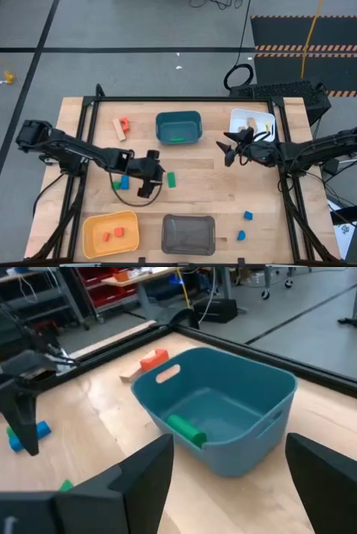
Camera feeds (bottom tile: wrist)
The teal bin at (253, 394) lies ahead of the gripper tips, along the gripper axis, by 9.2 inches.
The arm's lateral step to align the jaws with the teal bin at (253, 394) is 2.3 inches to the right.
